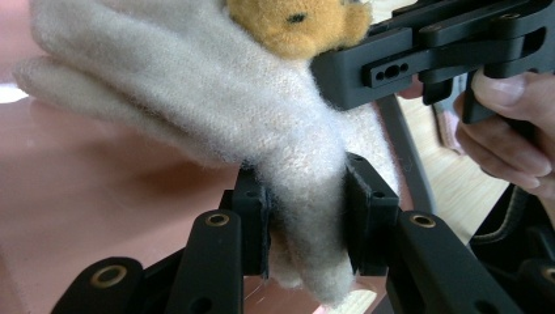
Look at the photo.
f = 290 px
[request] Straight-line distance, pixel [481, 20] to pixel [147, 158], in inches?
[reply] approx. 6.6 inches
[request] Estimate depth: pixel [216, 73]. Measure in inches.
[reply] approx. 3.4 inches
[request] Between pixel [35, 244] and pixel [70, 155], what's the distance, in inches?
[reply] approx. 1.7 inches
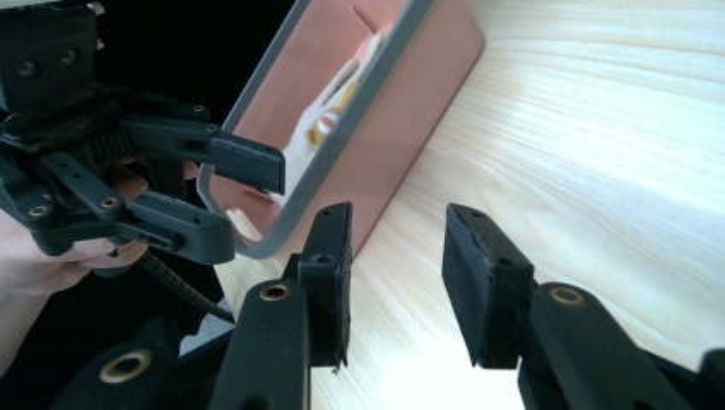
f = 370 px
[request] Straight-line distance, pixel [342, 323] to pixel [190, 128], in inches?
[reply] approx. 6.1 inches
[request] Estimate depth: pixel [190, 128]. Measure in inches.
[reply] approx. 7.5 inches
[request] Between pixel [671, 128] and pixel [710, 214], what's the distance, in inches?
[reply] approx. 2.0 inches
